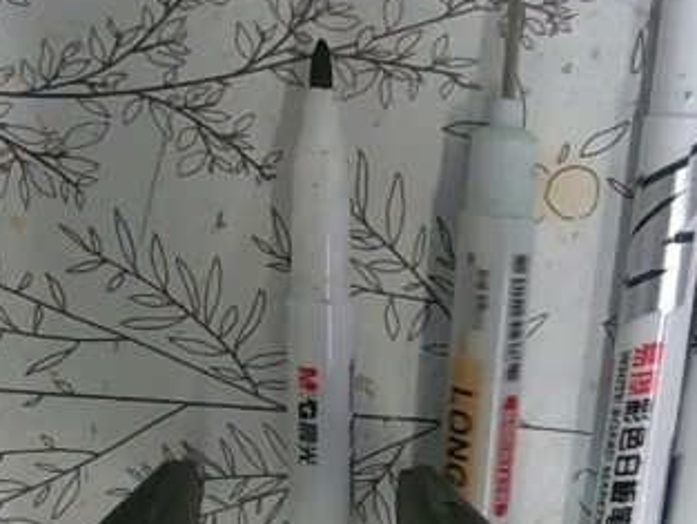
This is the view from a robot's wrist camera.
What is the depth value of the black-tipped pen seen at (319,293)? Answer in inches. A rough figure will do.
approximately 6 in
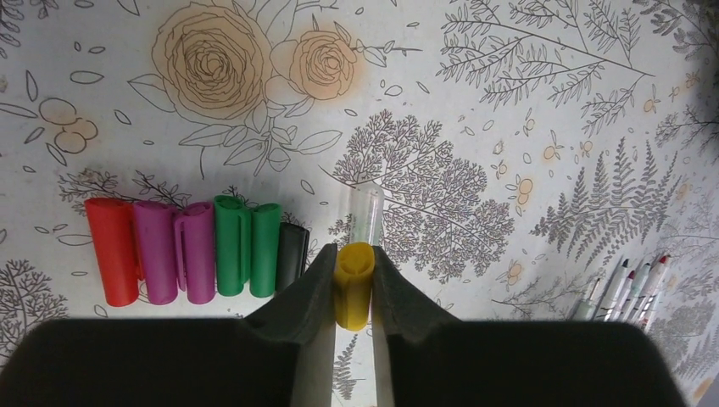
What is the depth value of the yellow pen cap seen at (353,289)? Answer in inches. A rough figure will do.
approximately 4 in
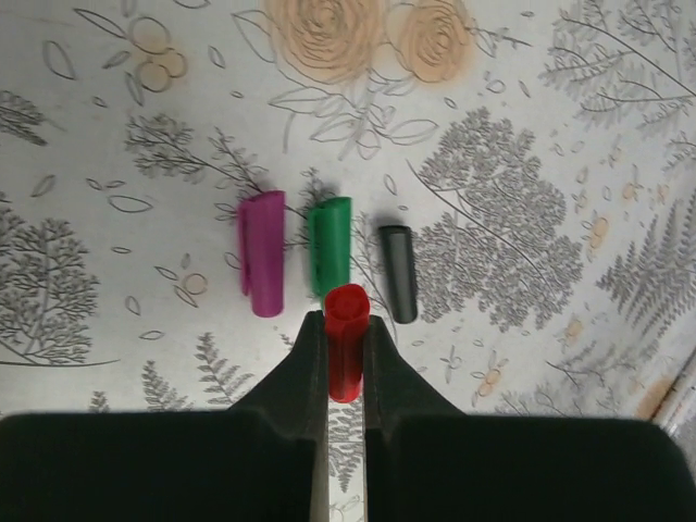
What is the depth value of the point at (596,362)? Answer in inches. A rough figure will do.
approximately 11 in
